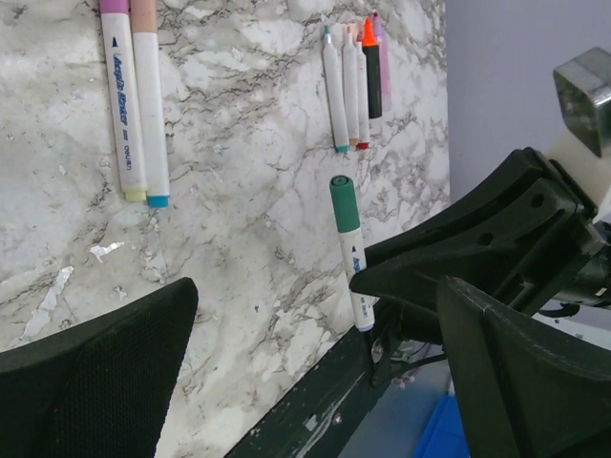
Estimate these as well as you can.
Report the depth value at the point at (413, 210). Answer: around 23.0 in
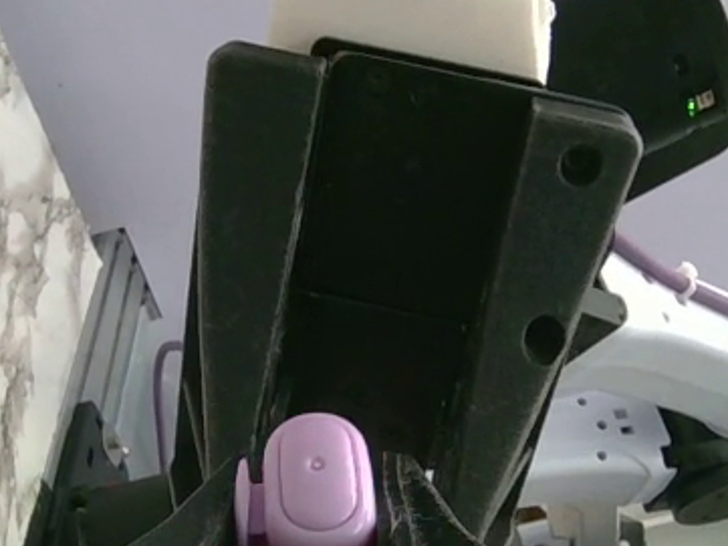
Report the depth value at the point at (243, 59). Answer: around 6.3 in
